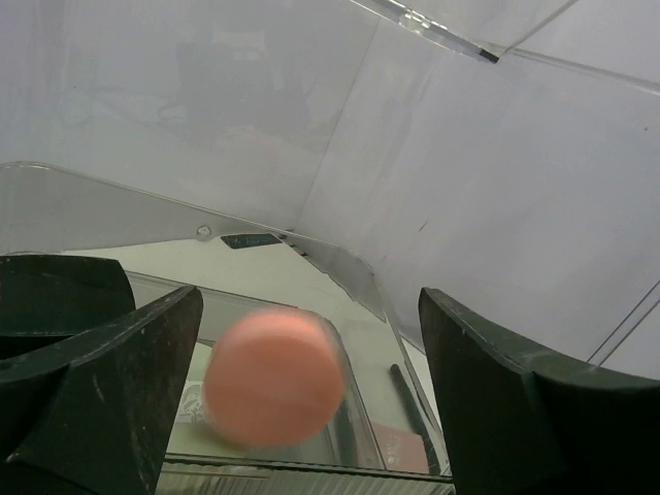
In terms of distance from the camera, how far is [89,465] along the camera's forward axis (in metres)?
0.082

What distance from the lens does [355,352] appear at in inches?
19.54

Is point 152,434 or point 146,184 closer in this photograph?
point 152,434

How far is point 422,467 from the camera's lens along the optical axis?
0.370m

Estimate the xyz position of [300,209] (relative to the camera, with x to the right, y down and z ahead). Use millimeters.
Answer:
(-39, -74, 726)

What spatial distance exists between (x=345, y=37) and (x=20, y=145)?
1.389 ft

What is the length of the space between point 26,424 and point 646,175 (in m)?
0.567

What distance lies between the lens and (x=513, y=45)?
50.4 centimetres

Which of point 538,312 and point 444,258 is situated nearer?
point 538,312

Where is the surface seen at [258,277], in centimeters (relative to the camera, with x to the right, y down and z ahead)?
(-8.7, 3.6, 55.1)

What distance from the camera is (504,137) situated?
0.523m

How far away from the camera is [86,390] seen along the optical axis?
8.0 centimetres

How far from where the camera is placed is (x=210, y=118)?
1.594 ft

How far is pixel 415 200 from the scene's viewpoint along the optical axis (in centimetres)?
60.5

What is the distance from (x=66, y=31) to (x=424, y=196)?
0.460 metres

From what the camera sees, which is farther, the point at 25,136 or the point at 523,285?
the point at 523,285

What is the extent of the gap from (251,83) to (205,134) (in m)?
0.085
